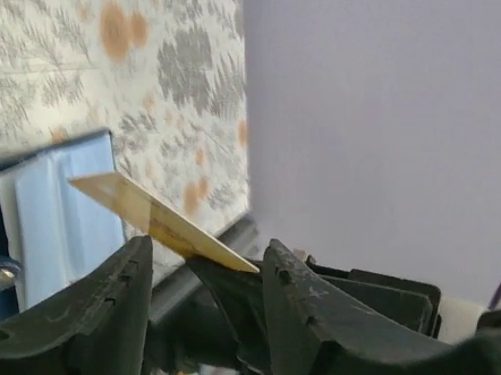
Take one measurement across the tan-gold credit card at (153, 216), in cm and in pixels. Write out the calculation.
Physical span: about 8.1 cm
Edges: (92, 175), (229, 268)
Apparent span = sqrt((229 - 92)^2 + (268 - 175)^2) = 166 px
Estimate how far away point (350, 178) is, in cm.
74.9
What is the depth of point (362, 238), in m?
0.762
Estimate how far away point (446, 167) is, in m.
0.697
